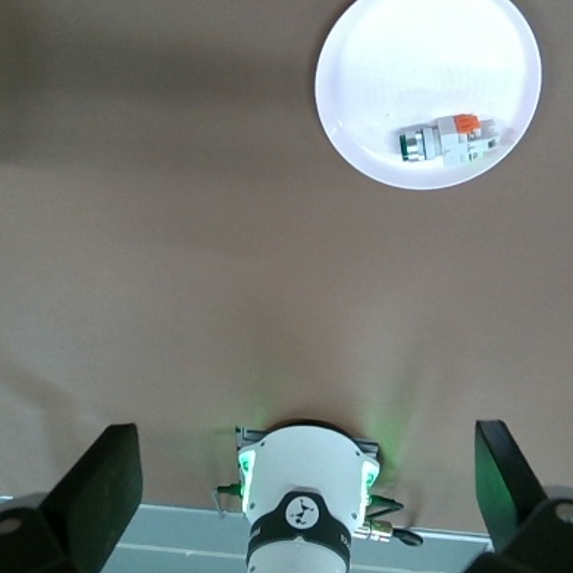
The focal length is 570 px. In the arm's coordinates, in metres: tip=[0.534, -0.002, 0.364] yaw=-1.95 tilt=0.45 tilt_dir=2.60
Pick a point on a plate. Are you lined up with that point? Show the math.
Plate: pixel (432, 46)
Where the gripper would land: (359, 61)
Error right in the image ≈ 0.060 m
Error up in the image ≈ 0.012 m
Image right, in the arm's axes = (cos(yaw), sin(yaw)) = (cos(-1.95), sin(-1.95)) = (-0.370, -0.929)
Image up, in the arm's axes = (-sin(yaw), cos(yaw)) = (0.929, -0.370)
Move = error right · image right + error up · image up = 0.060 · (-0.370, -0.929) + 0.012 · (0.929, -0.370) = (-0.011, -0.060) m
Target = tip + move = (0.534, -0.002) + (-0.011, -0.060) = (0.523, -0.062) m
Distance to move = √((-0.011)² + (-0.060)²) = 0.061 m
Lined up (within 0.02 m)? 0.061 ≥ 0.02, so no
